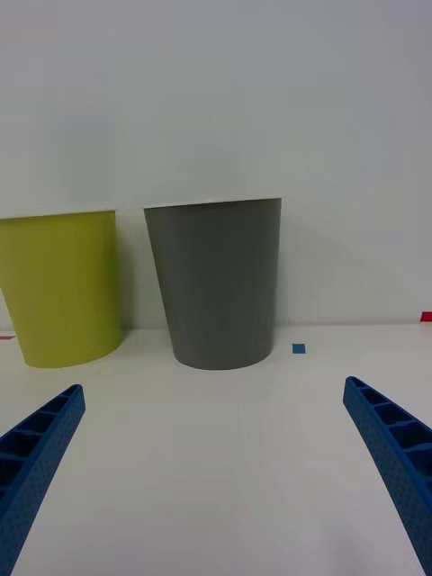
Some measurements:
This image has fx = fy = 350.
Find the difference in distance from the camera, the spot at (x=244, y=164) versus the spot at (x=47, y=253). (in millimeters) Digits only. 114
How far is the spot at (x=242, y=367) from me, looking through this camera? (in millimeters) Digits only. 497
How much distance separates the camera from the spot at (x=130, y=542)? (in millimeters) Digits only. 243
What's the depth to the spot at (x=170, y=256)? (in millimeters) Digits only. 459
I need the actual distance from the spot at (x=242, y=367) to the spot at (x=148, y=33), not the on-screen one. (in millimeters) Digits only. 536
camera to the spot at (x=153, y=375) distance pls
(in millimeters) Digits only. 491
What's the camera depth reading for the spot at (x=148, y=33)? (in millimeters) Digits only. 551
